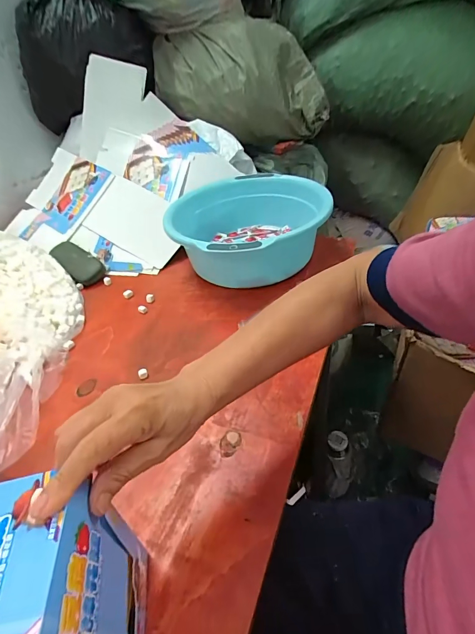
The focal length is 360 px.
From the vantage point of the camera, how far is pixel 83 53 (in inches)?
30.98

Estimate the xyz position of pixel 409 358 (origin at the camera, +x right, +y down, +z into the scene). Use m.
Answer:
(0.297, 0.072, 0.622)

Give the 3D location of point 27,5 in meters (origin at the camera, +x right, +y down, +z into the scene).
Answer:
(-0.453, -0.671, 0.775)

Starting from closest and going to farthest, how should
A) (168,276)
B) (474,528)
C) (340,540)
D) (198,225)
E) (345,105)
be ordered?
(474,528) → (340,540) → (168,276) → (198,225) → (345,105)

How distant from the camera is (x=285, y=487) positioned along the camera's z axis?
37.2 centimetres

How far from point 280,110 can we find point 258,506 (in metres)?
0.827

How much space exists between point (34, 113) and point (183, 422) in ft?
3.305

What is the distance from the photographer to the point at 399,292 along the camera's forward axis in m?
0.317

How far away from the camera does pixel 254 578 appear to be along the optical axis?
31.3 centimetres

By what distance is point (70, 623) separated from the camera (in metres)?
0.197

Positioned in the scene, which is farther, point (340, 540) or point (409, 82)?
point (409, 82)

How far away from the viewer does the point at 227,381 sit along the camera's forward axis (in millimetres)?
311

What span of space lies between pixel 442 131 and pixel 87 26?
1.017 meters

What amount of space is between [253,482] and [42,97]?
0.993m

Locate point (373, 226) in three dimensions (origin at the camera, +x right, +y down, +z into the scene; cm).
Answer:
(48.8, -32.5, 129.2)

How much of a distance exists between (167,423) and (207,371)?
6.9 cm

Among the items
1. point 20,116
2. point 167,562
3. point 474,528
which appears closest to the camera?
point 474,528

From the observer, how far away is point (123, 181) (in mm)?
777

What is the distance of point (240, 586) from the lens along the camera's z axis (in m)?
0.310

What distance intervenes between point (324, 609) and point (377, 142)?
1158mm

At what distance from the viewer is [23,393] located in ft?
1.667

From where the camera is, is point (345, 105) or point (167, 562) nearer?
point (167, 562)

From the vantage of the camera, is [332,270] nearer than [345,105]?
Yes
